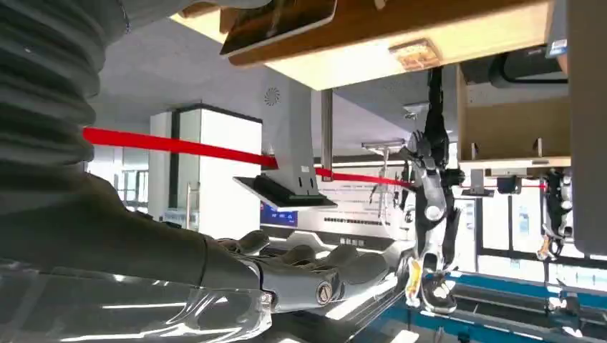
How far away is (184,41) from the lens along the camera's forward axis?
6.843 ft

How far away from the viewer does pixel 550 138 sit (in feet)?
7.022

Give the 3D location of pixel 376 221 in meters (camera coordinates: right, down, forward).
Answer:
(1.765, 1.138, 7.500)

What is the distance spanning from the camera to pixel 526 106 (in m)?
2.369

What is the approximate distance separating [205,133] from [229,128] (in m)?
0.344

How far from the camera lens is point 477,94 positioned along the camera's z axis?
2.599m

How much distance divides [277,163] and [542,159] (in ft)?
5.872

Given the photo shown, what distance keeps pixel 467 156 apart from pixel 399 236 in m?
5.202

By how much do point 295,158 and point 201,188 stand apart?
7.063 feet

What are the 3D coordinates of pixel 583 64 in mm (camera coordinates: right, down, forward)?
(203, -80, 223)

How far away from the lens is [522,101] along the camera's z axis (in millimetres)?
2405

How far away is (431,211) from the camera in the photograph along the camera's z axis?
5.659ft

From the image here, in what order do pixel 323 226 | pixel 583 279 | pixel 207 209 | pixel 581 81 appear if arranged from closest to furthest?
pixel 581 81
pixel 207 209
pixel 583 279
pixel 323 226

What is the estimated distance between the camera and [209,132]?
11.236 feet

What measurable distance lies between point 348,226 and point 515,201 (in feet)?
12.258

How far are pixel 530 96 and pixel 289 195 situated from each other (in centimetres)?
220.1

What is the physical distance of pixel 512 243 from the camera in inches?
263.04

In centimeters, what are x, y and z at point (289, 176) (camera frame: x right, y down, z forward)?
(-6.5, 0.9, 140.4)

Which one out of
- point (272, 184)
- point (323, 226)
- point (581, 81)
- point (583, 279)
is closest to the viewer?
point (581, 81)

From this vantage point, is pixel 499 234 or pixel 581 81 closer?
pixel 581 81

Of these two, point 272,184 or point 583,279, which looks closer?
point 272,184

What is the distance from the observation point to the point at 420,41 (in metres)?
0.431
